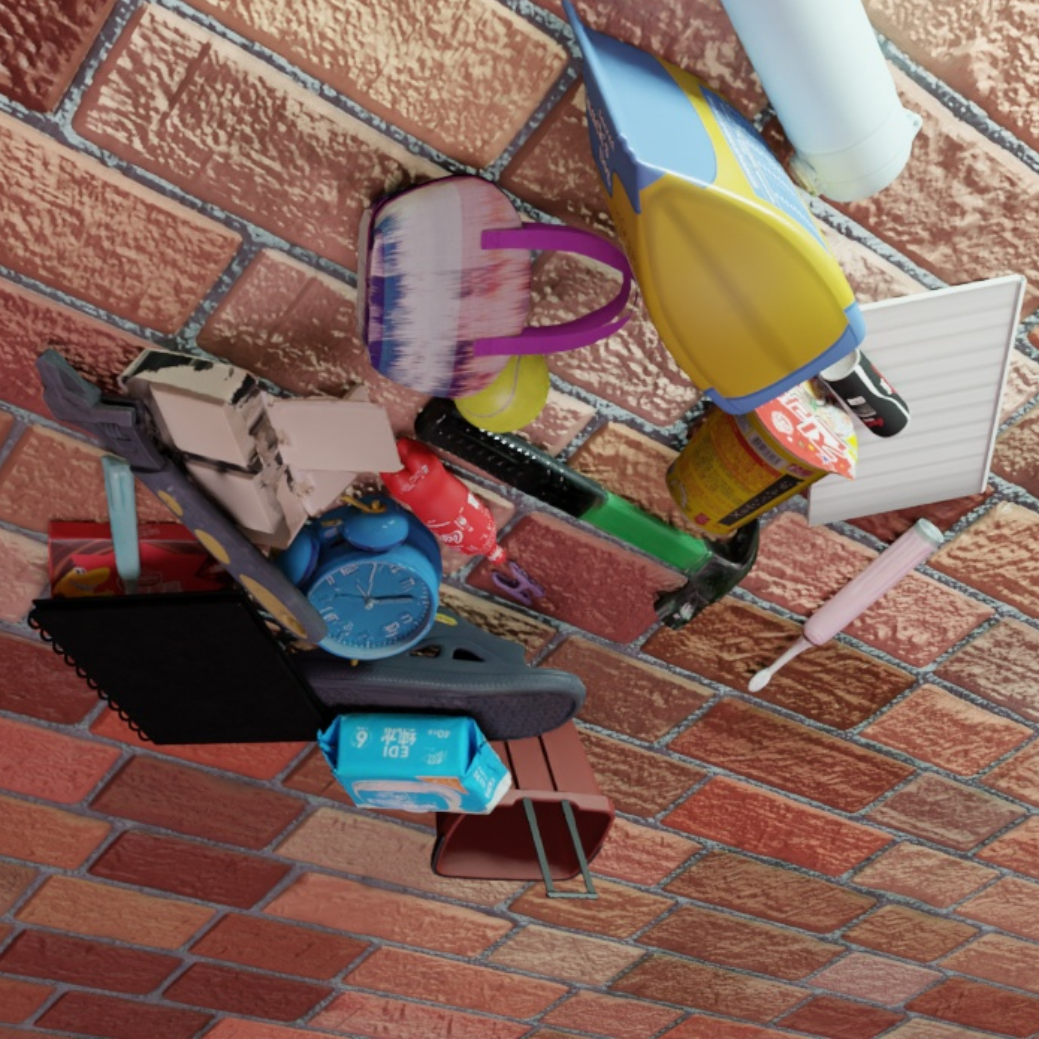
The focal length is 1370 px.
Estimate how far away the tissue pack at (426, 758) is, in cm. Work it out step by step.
Edges: (326, 761), (504, 765)
Actual size ≈ 14.3 cm
Size in pixels = √((504 - 326)² + (765 - 761)²) = 178 px
Depth = focal length × actual size / size in pixels = 1370 × 14.3 / 178 = 110.1 cm
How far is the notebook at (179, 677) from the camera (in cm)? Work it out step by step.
Edges: (29, 614), (328, 717)
Actual size ≈ 24.2 cm
Size in pixels = √((328 - 29)² + (717 - 614)²) = 316 px
Depth = focal length × actual size / size in pixels = 1370 × 24.2 / 316 = 104.9 cm
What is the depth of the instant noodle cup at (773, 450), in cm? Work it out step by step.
Edges: (670, 493), (849, 413)
Actual size ≈ 13.9 cm
Size in pixels = √((849 - 670)² + (493 - 413)²) = 196 px
Depth = focal length × actual size / size in pixels = 1370 × 13.9 / 196 = 97.2 cm
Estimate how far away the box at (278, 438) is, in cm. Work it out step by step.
Edges: (145, 349), (304, 525)
Actual size ≈ 15.7 cm
Size in pixels = √((304 - 145)² + (525 - 349)²) = 237 px
Depth = focal length × actual size / size in pixels = 1370 × 15.7 / 237 = 90.8 cm
